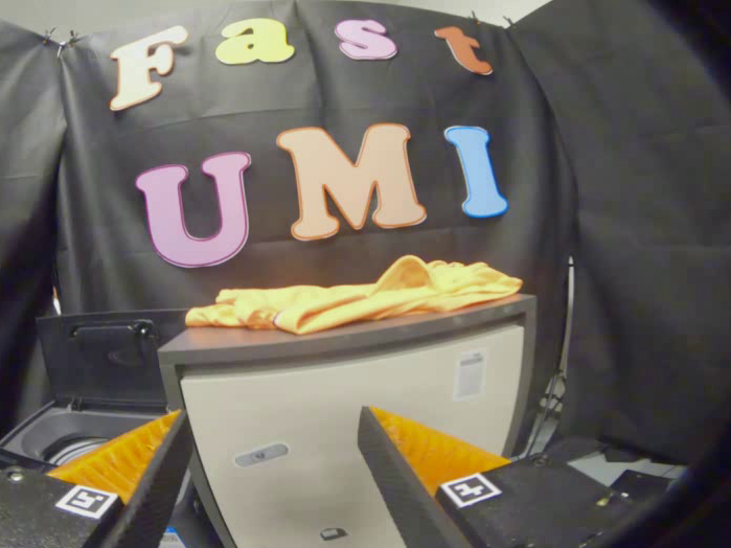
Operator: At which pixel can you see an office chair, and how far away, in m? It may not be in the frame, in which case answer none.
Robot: none
Operator: The dark top-loading washing machine at (60,442) to the point at (92,314), how far? Round it. Reply in plain English. It may not be in the frame, in which case answer none.
Robot: Approximately 0.31m.
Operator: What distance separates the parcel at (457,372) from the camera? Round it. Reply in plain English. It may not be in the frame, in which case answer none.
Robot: none
